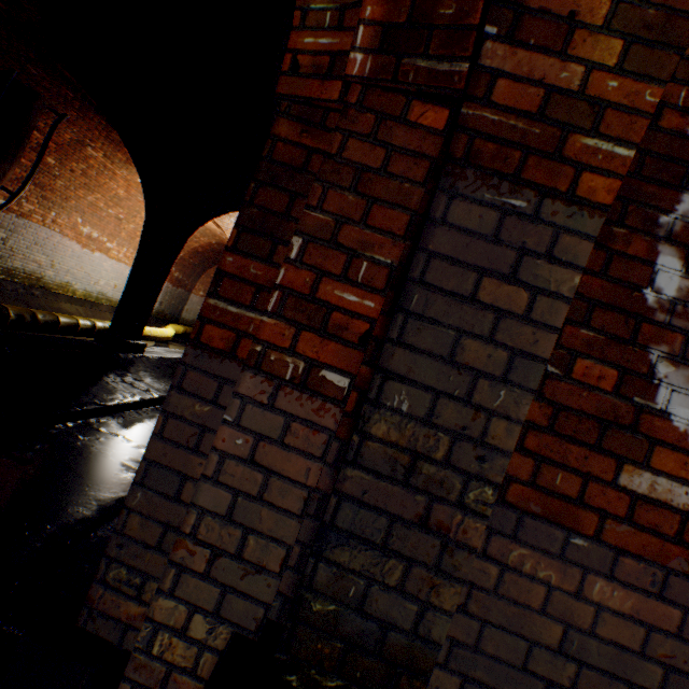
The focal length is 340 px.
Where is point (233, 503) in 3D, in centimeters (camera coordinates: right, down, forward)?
(-35, 50, 109)

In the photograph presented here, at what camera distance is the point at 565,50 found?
98 centimetres

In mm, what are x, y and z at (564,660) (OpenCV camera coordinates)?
(693, 994, 1084)

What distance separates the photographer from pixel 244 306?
4.24 ft

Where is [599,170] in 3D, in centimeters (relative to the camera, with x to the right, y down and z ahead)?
(72, -49, 97)

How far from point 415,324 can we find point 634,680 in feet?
4.27

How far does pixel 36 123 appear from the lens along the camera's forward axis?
7207 millimetres

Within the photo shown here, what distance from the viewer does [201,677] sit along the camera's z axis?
105 cm

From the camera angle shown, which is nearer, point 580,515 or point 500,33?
point 500,33

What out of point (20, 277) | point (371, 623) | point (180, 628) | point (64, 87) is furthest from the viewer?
point (20, 277)

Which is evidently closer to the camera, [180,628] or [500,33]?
[500,33]

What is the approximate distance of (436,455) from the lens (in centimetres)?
97

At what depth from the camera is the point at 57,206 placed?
945 centimetres

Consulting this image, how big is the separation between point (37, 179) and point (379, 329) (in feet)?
37.9

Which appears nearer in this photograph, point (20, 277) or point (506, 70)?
point (506, 70)

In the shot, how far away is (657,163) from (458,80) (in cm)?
74

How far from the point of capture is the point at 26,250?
9.16 m

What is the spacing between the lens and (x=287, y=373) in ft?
3.62

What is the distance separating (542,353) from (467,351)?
203 millimetres

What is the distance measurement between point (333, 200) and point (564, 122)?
0.70 m

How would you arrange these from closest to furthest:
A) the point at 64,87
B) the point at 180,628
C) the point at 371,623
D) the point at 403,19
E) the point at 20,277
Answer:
the point at 371,623
the point at 180,628
the point at 403,19
the point at 64,87
the point at 20,277

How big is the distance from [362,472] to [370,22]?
1.45 m

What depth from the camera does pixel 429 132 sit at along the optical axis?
3.71ft
